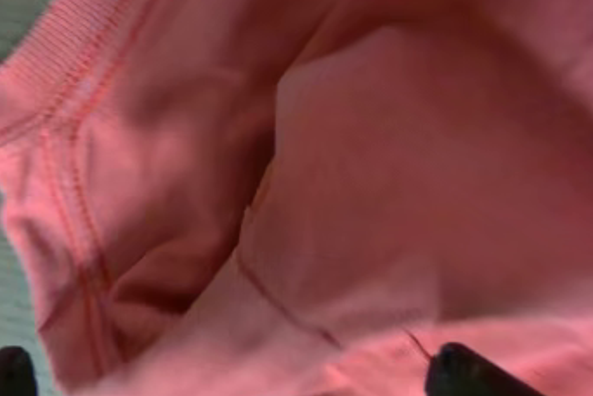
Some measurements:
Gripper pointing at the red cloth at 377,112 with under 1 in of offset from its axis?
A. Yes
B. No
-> B. No
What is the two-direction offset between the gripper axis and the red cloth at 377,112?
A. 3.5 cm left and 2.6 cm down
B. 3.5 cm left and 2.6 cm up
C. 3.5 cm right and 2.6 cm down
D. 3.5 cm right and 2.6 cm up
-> D. 3.5 cm right and 2.6 cm up
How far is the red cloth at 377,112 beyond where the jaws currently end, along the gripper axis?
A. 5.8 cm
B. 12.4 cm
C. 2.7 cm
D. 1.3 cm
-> A. 5.8 cm
